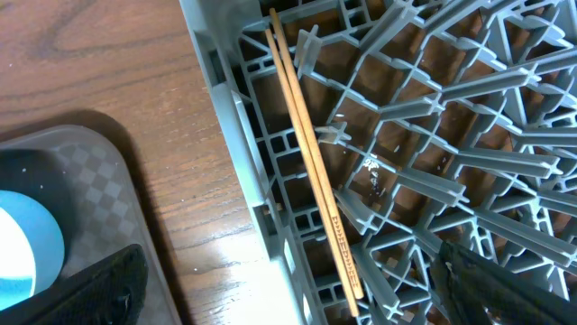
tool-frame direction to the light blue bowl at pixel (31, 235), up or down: Down.
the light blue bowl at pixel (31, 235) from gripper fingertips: 22.7 cm.
